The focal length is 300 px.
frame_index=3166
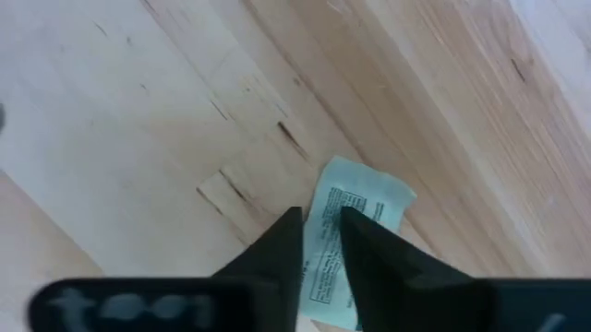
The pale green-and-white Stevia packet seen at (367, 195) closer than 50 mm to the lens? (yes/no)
no
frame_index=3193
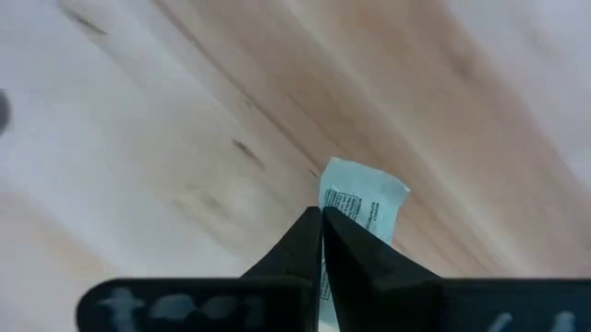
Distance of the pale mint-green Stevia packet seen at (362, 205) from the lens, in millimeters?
115
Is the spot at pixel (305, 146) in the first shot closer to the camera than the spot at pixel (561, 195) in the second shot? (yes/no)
yes
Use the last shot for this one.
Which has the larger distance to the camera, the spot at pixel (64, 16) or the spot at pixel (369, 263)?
spot at pixel (64, 16)
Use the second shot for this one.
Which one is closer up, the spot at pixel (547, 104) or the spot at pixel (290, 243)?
spot at pixel (290, 243)
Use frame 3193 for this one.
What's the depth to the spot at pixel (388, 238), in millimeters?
118
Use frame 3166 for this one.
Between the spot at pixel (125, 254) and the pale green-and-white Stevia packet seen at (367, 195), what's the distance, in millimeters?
81
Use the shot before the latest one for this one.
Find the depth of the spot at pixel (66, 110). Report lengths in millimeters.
86
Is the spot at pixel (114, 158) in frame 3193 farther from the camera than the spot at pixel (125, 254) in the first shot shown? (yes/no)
yes
